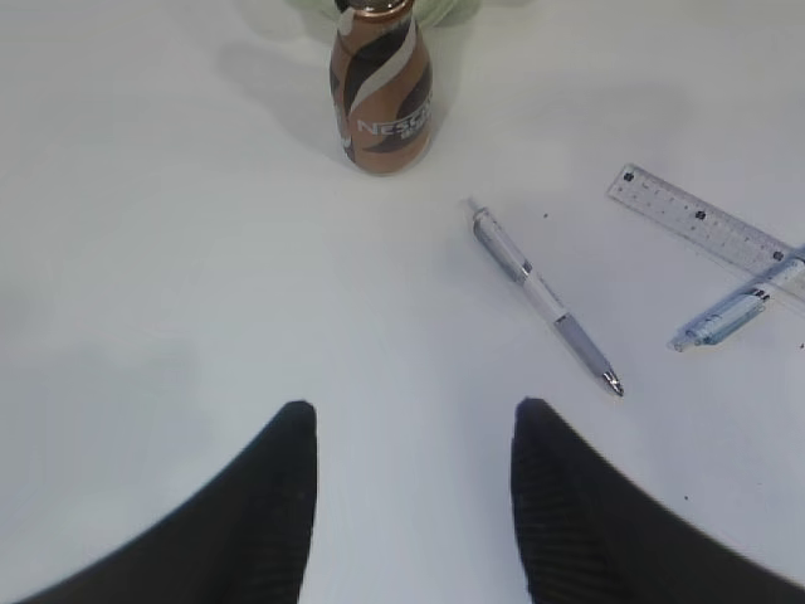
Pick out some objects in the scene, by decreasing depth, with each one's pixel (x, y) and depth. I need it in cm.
clear plastic ruler: [712, 229]; 39.1 cm
silver pen: [487, 230]; 38.4 cm
brown Nescafe bottle: [380, 74]; 30.9 cm

